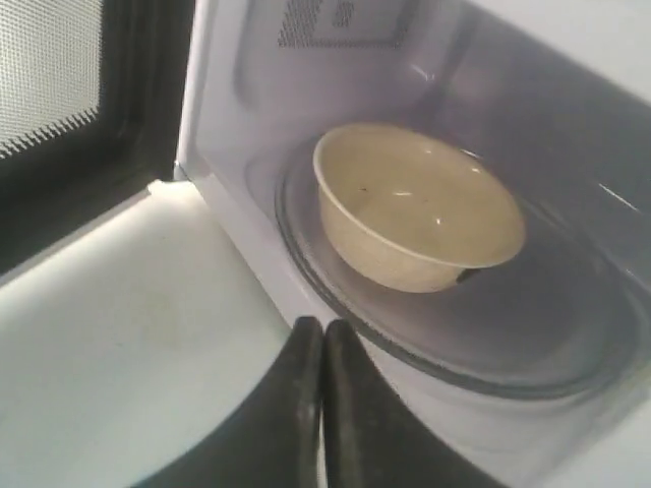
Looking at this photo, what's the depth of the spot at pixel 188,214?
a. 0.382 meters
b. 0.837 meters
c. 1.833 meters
a
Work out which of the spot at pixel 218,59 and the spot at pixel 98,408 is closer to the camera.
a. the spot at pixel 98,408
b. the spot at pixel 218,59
a
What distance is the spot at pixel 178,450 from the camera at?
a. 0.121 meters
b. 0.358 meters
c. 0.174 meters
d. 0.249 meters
d
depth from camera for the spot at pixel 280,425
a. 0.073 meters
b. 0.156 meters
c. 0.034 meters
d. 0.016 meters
a
